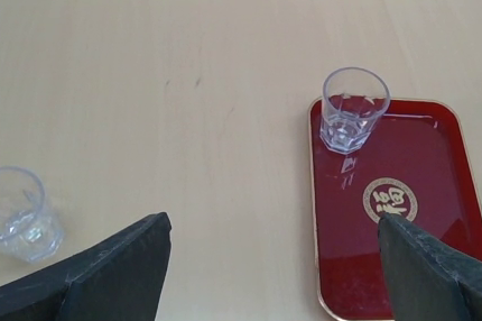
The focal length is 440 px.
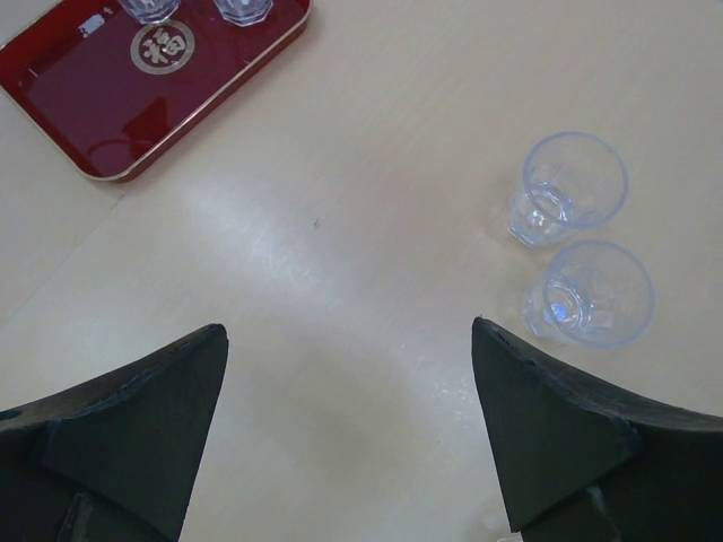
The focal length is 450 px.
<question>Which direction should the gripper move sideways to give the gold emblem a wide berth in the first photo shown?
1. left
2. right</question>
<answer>1. left</answer>
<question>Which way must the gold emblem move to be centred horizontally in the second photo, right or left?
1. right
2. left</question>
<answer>1. right</answer>
